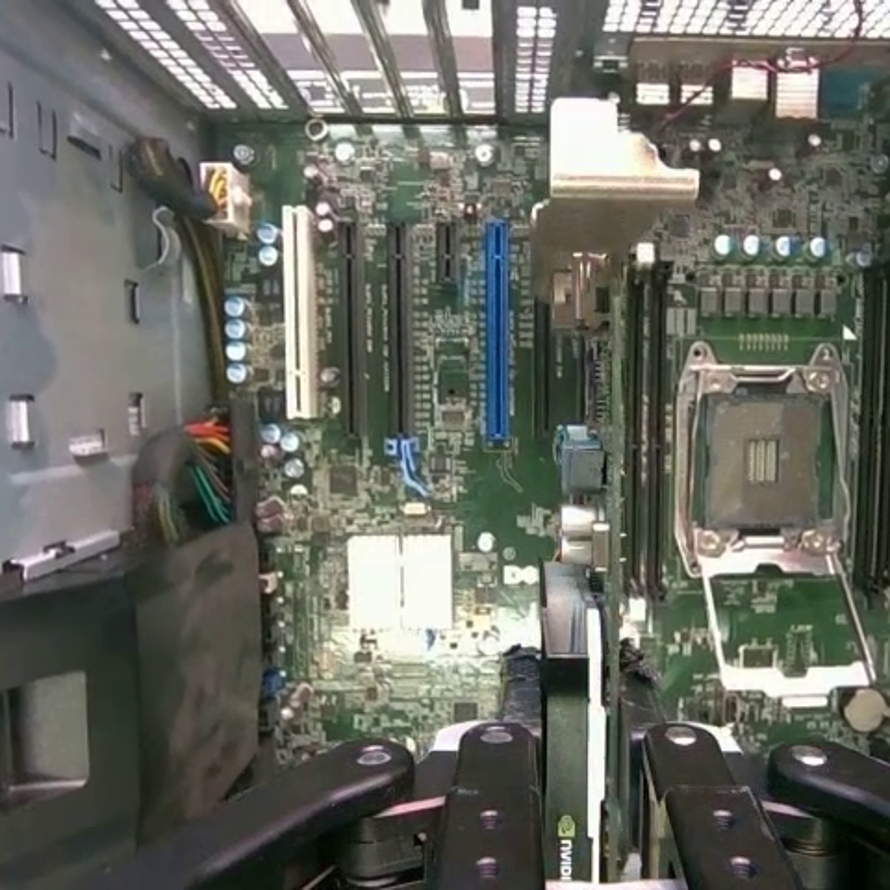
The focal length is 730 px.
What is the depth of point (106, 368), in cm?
23.3
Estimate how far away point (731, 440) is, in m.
0.32
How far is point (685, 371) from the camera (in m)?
0.32
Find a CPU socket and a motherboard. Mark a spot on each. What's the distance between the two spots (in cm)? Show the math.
CPU socket: pixel (759, 427), depth ≈ 31.8 cm
Motherboard: pixel (425, 390), depth ≈ 31.3 cm
Offset in the image plane ≈ 14.5 cm
Depth offset = 31.8 - 31.3 = 0.5 cm
Straight-line distance = √(offset in the image plane² + depth offset²) = √(14.5² + 0.5²) = 14.5 cm
